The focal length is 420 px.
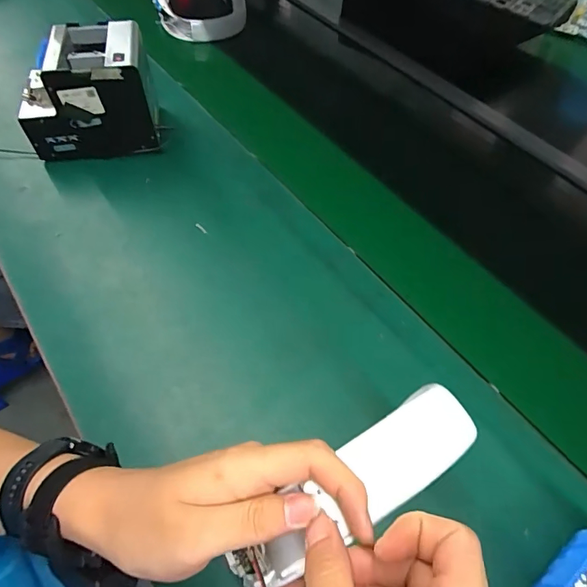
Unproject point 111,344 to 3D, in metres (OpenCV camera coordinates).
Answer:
(-0.224, 0.062, 0.519)

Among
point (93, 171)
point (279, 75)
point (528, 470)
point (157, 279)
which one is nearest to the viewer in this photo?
point (528, 470)

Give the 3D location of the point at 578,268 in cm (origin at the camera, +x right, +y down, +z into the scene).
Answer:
(92.7, -8.4, 137.6)

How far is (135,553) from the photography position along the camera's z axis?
9.03 inches

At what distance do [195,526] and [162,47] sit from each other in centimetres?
102.7

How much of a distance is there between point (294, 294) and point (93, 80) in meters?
0.398

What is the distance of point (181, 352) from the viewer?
0.519 metres

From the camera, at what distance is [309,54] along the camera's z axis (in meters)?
1.163

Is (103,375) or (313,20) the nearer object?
(103,375)

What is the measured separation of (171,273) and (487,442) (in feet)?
1.417

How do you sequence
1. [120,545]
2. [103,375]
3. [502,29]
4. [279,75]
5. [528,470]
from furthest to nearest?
[279,75] → [502,29] → [103,375] → [528,470] → [120,545]

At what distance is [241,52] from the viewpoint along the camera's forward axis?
1208 mm

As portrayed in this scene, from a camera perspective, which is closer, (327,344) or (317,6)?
(327,344)

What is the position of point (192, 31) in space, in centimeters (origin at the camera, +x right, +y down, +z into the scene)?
(-21.6, -56.0, 87.6)

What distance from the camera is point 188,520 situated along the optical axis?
0.745 feet

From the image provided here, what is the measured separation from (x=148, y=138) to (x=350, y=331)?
1.437ft

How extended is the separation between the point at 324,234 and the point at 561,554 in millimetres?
419

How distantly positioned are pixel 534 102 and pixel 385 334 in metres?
1.331

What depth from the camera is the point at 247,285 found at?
563 millimetres

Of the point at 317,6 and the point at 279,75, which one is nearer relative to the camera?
the point at 317,6

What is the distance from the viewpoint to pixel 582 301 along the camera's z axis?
55.24 inches

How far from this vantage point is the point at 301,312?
0.544 m

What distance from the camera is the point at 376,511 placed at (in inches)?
9.38
